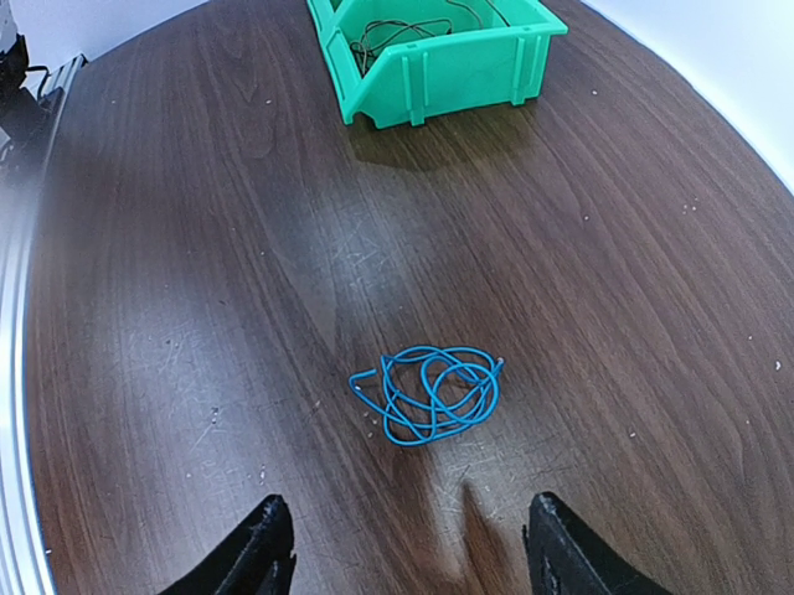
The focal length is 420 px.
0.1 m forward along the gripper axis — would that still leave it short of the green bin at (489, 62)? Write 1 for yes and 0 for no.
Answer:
1
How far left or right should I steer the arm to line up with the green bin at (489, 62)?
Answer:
Roughly 0.063 m to the right.
